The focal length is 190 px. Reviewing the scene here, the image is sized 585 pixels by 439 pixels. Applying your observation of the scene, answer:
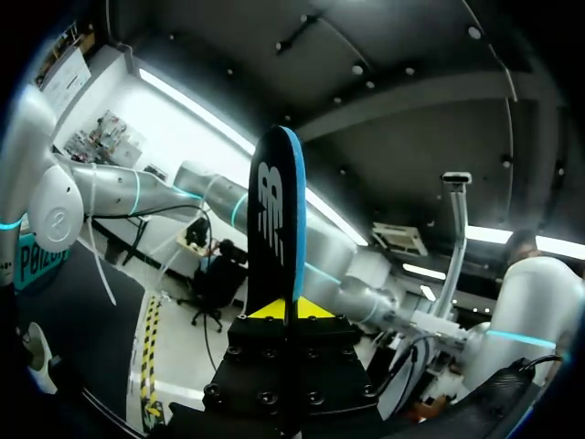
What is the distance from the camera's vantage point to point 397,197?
3314 millimetres

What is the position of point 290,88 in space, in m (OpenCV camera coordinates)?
(-0.051, -1.993, 2.297)

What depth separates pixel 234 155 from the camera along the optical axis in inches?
120.72

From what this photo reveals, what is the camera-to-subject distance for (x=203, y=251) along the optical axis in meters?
2.57

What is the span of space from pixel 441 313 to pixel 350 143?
2.92 meters

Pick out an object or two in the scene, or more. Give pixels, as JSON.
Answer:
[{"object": "insole", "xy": [275, 210]}]

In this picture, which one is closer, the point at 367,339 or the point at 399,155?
the point at 399,155

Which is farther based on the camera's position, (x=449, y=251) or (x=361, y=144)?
(x=449, y=251)

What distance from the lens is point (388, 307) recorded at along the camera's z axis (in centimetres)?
49.6

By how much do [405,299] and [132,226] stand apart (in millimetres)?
7247

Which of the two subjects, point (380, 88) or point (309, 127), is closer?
point (380, 88)

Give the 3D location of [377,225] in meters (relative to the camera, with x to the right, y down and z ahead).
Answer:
(1.626, 0.005, 3.484)

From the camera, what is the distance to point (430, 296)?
15.255 ft

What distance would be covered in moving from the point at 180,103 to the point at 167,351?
3529 mm

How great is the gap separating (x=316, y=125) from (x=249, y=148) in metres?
1.14

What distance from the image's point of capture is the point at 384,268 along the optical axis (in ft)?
15.26

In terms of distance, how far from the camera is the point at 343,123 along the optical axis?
2065 millimetres

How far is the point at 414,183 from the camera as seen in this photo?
2.73 meters
